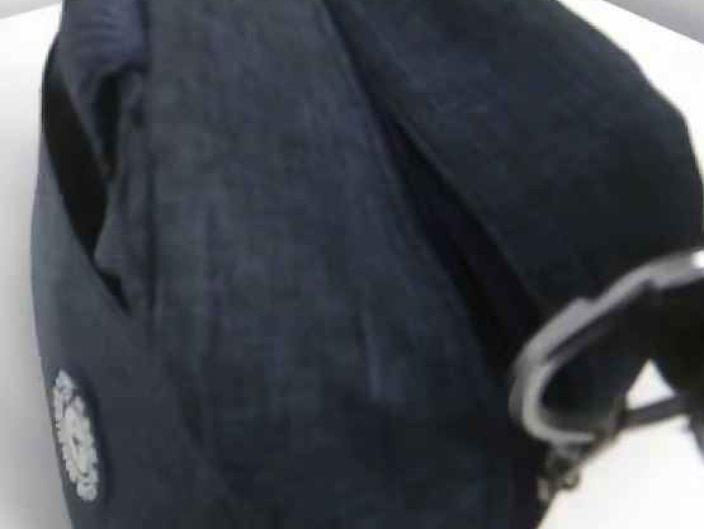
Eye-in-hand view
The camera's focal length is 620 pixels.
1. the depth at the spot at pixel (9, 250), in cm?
about 31.3 cm
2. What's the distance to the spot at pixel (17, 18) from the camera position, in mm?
about 437 mm
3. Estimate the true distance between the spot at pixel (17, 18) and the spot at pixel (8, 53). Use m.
about 0.033 m
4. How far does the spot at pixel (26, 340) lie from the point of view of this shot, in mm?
about 279 mm
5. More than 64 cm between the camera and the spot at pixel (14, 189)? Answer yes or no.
no
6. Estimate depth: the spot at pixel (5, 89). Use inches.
about 15.6 in
